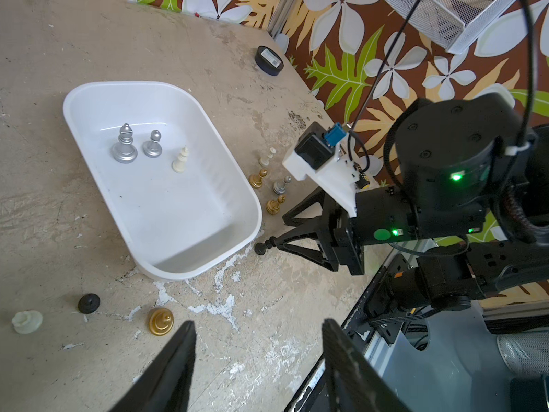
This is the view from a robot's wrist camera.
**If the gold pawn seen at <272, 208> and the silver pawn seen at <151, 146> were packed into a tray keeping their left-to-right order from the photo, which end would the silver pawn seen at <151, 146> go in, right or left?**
left

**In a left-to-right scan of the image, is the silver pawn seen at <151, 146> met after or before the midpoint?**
before

